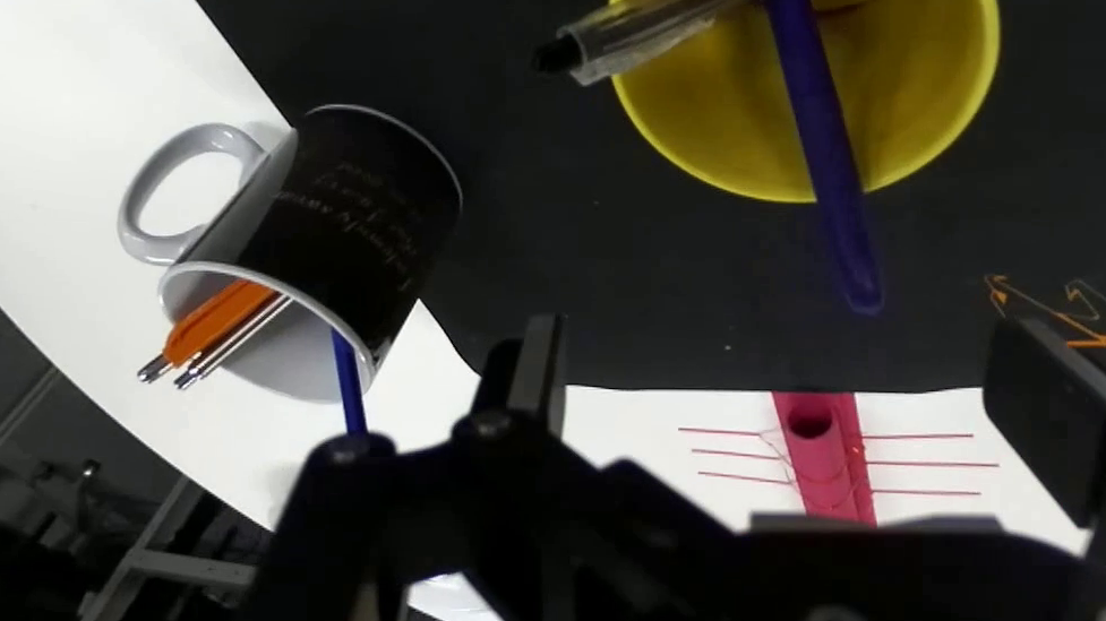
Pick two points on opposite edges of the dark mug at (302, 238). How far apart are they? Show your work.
Real size ~ 13.1 cm
Opposite edges: (151, 154), (414, 301)
Apparent size = sqrt((414 - 151)**2 + (301 - 154)**2) = 301 px
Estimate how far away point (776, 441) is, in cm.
48.1
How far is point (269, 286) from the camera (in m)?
0.30
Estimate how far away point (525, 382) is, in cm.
12.9
